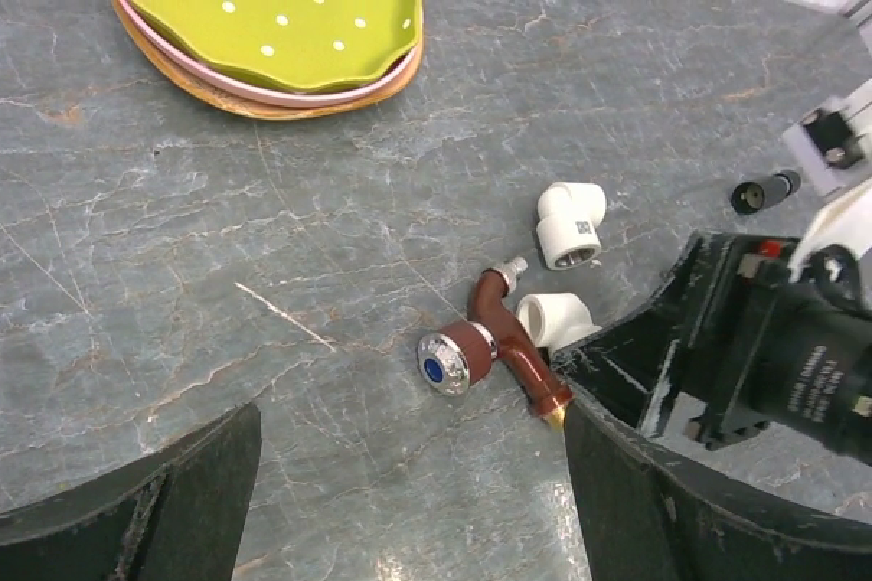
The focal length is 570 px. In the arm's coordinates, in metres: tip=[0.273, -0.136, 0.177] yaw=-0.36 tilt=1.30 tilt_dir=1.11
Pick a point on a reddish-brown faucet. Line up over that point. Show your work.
Reddish-brown faucet: pixel (457, 356)
Spot straight below the gripper: (308, 501)
Error right in the picture ≈ 0.068 m
Error up in the picture ≈ 0.074 m
Picture right, in the arm's axes = (cos(yaw), sin(yaw)) = (cos(-0.36), sin(-0.36)) = (0.936, -0.352)
Picture up, in the arm's axes = (-sin(yaw), cos(yaw)) = (0.352, 0.936)
Move = error right * picture right + error up * picture up = 0.068 * (0.936, -0.352) + 0.074 * (0.352, 0.936) = (0.090, 0.045) m
Goal = tip + move = (0.273, -0.136) + (0.090, 0.045) = (0.363, -0.091) m
Distance to move = sqrt(0.090^2 + 0.045^2) = 0.101 m
Lined up already (within 0.02 m)? 0.101 >= 0.02, so no
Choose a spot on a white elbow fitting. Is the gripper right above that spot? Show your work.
White elbow fitting: pixel (572, 208)
Spot straight below the gripper: (308, 501)
Error right in the picture ≈ 0.154 m
Error up in the picture ≈ 0.190 m
Picture right, in the arm's axes = (cos(yaw), sin(yaw)) = (cos(-0.36), sin(-0.36)) = (0.936, -0.352)
Picture up, in the arm's axes = (-sin(yaw), cos(yaw)) = (0.352, 0.936)
Move = error right * picture right + error up * picture up = 0.154 * (0.936, -0.352) + 0.190 * (0.352, 0.936) = (0.211, 0.124) m
Goal = tip + move = (0.273, -0.136) + (0.211, 0.124) = (0.484, -0.012) m
Distance to move = sqrt(0.211^2 + 0.124^2) = 0.245 m
Lined up (within 0.02 m)? 0.245 >= 0.02, so no
